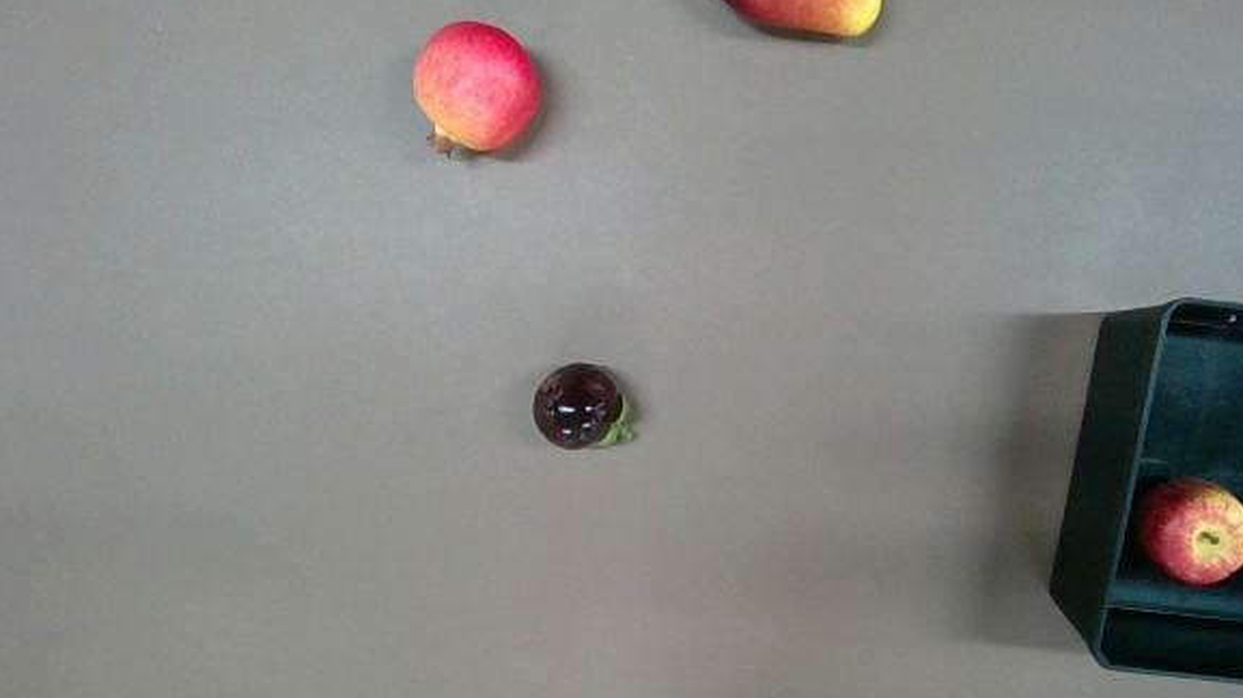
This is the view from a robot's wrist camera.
Does a 4 cm opening suffice to grasp the apple seen at column 1196, row 531 across its width? (yes/no)
Answer:
No
Where along the depth axis is the box seen at column 1106, row 485, counting from the camera? Tell me briefly.
Answer:
Its depth is about 55.5 cm.
